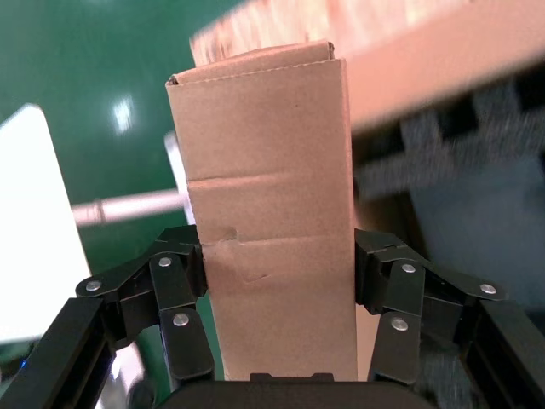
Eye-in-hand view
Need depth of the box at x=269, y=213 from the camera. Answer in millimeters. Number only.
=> 129
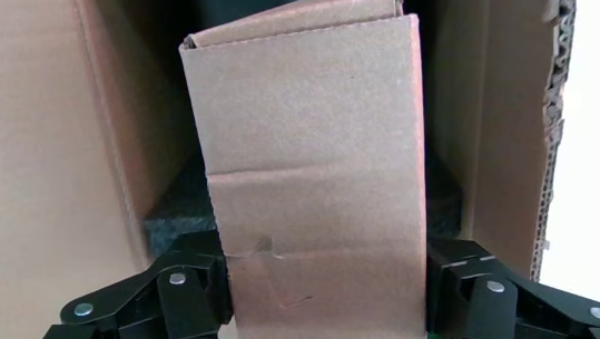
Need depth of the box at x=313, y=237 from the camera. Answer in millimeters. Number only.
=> 132
